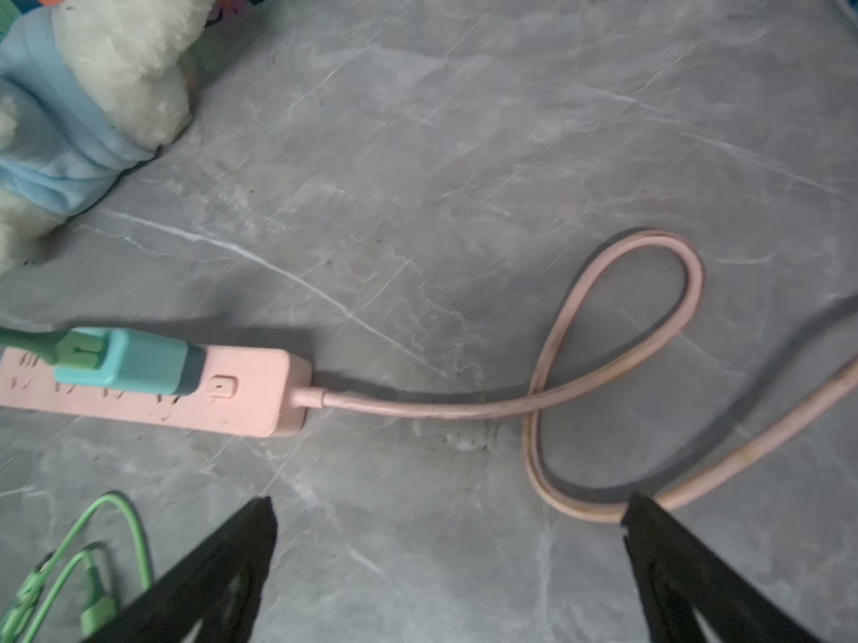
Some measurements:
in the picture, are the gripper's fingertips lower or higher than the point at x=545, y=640 higher
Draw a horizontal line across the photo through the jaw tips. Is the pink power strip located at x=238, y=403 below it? no
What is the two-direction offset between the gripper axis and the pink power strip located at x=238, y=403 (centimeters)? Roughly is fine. 11 centimeters to the left, 4 centimeters down
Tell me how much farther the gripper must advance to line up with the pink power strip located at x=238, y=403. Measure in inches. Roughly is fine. 3 inches
